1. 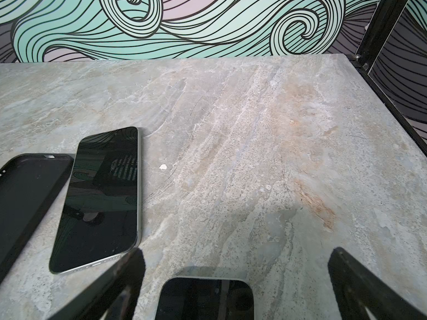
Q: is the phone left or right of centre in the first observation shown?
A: left
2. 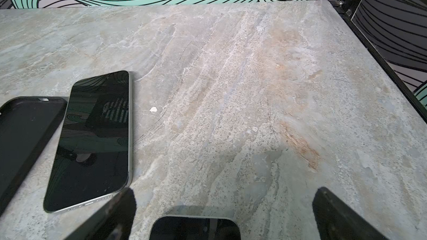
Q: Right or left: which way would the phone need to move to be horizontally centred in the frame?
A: right
